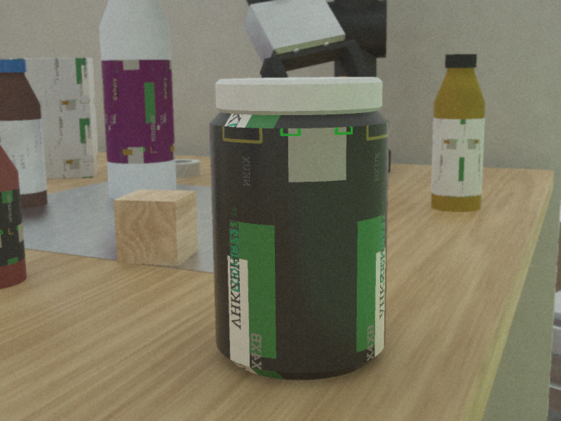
- how far apart the cube at x=156, y=226 and the box at x=66, y=115
(A) 48.6 centimetres
(B) 77.3 centimetres
(C) 122.7 centimetres
(D) 30.6 centimetres
- A
- What depth would a depth sensor at the camera report for the box at x=66, y=115?
(A) 231.6 centimetres
(B) 94.6 centimetres
(C) 362.4 centimetres
(D) 148.0 centimetres
- B
- Next, the distance between the bottle at x=458, y=137 and the jar at x=299, y=224.
(A) 42.6 centimetres
(B) 64.3 centimetres
- A
